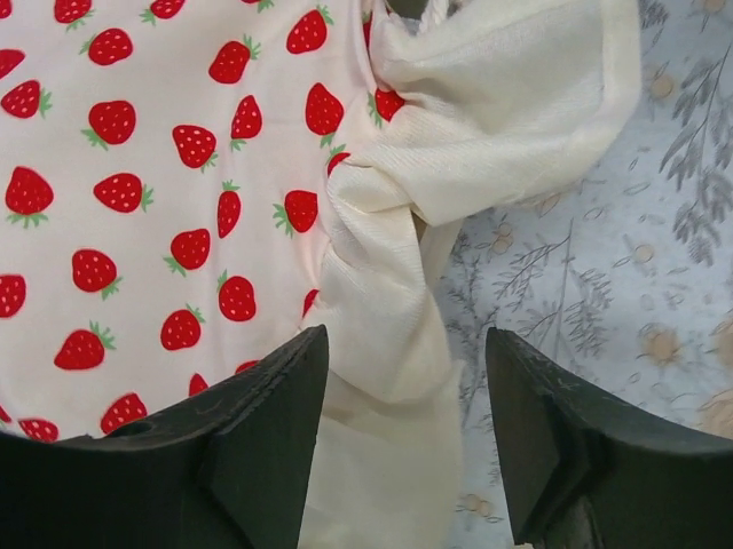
<question>Judge whether point x=720, y=23 lies more than 5 inches away from the camera. Answer yes or no.</question>
<answer>Yes</answer>
<question>How much is the distance from point x=320, y=25 to point x=565, y=78? No need to be exact. Say it as you would aloud.</question>
<answer>Four inches</answer>
<question>Along the viewing direction, how far away is point x=320, y=25? No need to be exact. Say it as you would aloud.</question>
<answer>Seven inches</answer>
